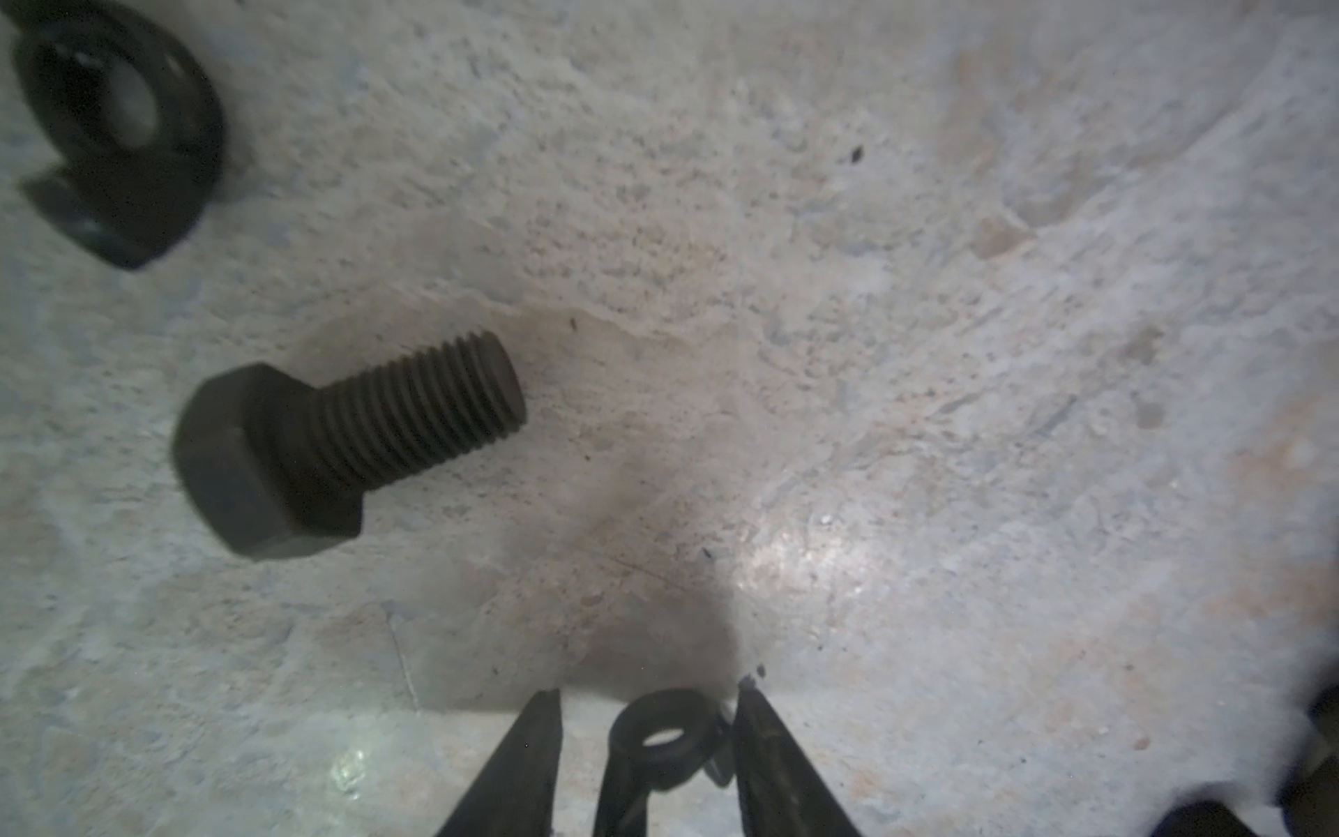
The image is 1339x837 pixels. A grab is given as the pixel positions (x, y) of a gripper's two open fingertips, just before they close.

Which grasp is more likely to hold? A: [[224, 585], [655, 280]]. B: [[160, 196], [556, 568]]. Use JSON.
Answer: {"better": "A", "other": "blocked"}

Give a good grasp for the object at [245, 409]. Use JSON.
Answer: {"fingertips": [[168, 490], [628, 286]]}

